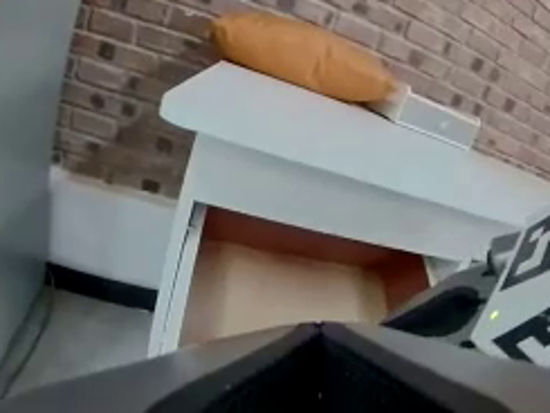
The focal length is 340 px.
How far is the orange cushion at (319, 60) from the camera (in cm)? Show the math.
True size ~ 36.8 cm
Endpoints: (213, 22), (393, 87)
Size in the image = sqrt((393 - 213)**2 + (87 - 22)**2) = 191 px
Depth = focal length * true size / size in the image = 340 * 36.8 / 191 = 65.5 cm
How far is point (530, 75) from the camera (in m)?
0.976
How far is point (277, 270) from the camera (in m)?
0.433
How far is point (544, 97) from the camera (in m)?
1.021
